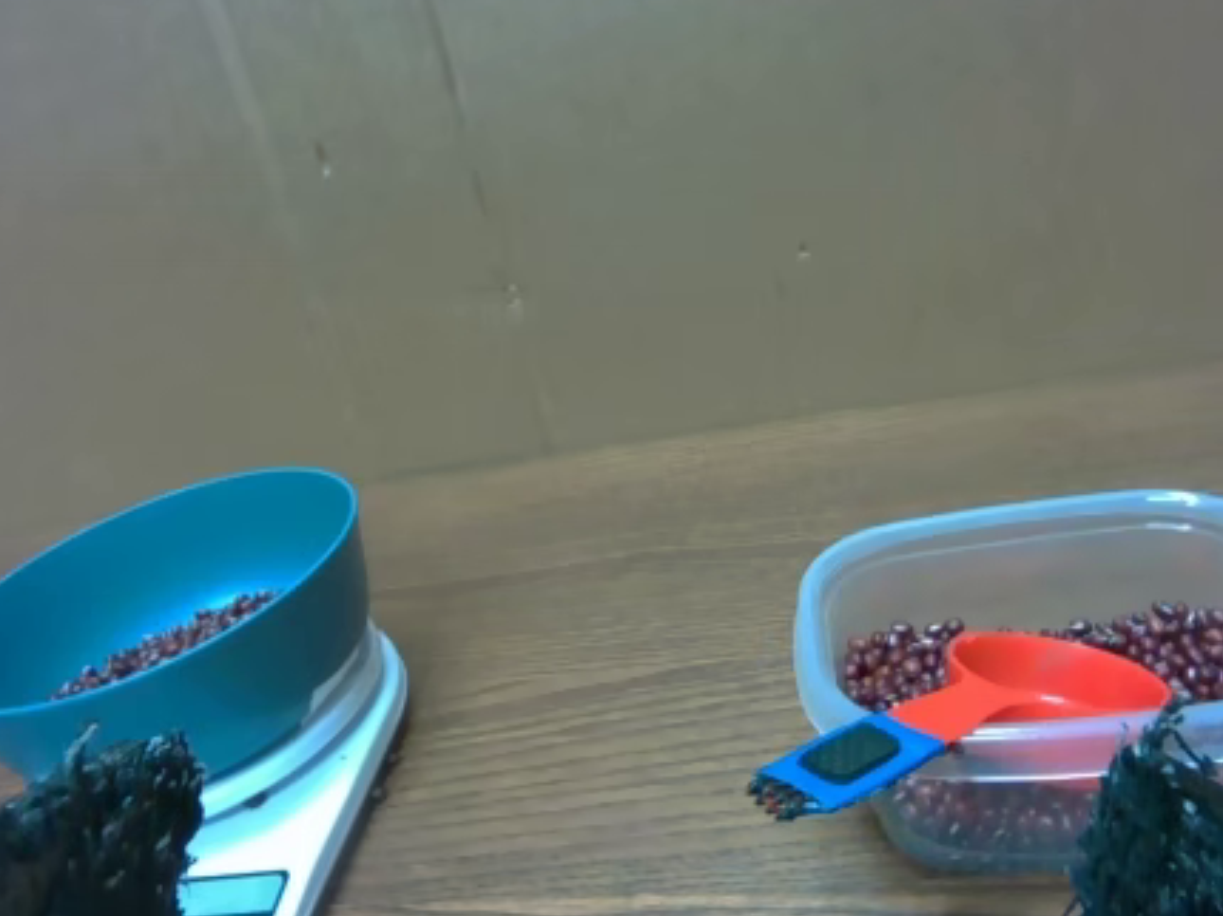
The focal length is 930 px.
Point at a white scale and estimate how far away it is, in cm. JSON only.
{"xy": [282, 809], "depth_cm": 34.8}
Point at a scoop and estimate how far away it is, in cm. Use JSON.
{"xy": [1031, 678], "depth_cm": 28.2}
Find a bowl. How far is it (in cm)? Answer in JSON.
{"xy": [251, 530], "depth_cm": 44.5}
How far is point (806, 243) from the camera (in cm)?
57.9
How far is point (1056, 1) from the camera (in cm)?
50.4
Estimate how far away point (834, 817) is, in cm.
32.0
